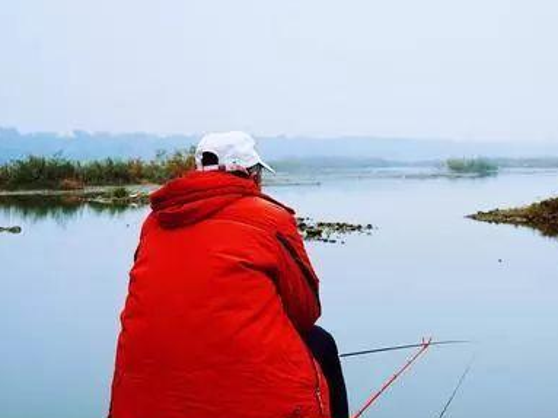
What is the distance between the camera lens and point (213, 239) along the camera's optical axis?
88.0 inches

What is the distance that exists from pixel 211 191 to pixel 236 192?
0.22 ft

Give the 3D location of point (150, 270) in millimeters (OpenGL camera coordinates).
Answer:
(-325, -156, -2286)

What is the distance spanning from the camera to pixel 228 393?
220 centimetres

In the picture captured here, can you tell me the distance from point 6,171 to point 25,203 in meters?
6.98

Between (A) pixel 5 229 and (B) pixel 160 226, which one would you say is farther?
(A) pixel 5 229

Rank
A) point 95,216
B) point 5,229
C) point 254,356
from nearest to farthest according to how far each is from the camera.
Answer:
1. point 254,356
2. point 5,229
3. point 95,216

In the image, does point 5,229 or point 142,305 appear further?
point 5,229

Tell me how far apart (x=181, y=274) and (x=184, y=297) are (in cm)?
6

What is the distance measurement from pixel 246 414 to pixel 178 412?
175 mm

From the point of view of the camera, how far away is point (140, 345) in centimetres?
228

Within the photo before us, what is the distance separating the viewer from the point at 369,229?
50.5ft

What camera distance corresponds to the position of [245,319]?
2192 mm

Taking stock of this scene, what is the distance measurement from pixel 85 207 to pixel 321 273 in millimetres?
12473

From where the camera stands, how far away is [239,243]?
2228mm

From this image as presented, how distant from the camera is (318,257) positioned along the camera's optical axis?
11.7 m

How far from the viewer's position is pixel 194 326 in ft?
7.24

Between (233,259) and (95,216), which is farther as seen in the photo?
(95,216)

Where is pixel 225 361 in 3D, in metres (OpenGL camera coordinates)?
(-0.13, -0.38, -2.19)

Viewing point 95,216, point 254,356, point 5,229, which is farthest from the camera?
point 95,216

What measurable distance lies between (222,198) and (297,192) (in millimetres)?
27399

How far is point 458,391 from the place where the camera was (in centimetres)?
525

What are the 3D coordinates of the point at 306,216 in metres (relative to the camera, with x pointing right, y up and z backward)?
(0.56, -0.15, -18.04)
